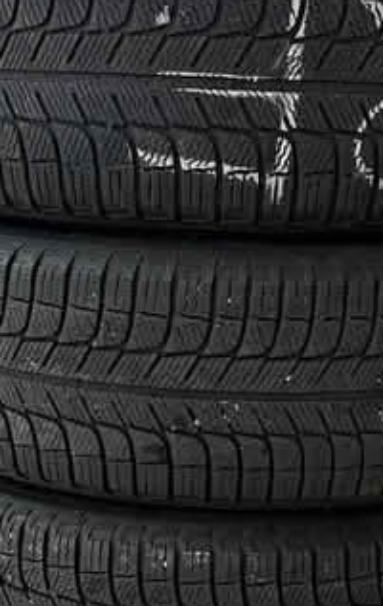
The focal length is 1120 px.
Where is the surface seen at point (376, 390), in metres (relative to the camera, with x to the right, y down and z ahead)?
(0.24, 0.12, 1.47)

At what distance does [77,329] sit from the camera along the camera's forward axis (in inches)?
57.7

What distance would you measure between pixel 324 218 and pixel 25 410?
472 mm

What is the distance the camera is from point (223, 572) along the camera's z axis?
148 cm

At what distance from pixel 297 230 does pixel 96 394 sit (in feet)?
1.11

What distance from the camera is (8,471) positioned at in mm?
1564

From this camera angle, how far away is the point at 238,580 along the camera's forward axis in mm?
1485

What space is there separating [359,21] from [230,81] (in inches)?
6.8

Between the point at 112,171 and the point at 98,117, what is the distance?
7 centimetres

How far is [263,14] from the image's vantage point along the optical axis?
138 centimetres

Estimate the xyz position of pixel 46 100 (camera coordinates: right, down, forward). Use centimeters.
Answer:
(-18, -25, 145)

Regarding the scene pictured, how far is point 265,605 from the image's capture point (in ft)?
4.90

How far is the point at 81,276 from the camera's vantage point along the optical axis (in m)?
1.46

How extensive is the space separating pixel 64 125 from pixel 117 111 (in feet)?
0.25

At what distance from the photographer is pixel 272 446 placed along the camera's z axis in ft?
4.75

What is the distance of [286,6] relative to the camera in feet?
4.54

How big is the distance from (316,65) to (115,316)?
0.40 m

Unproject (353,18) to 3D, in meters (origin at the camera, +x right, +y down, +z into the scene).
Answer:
(0.20, -0.35, 1.40)
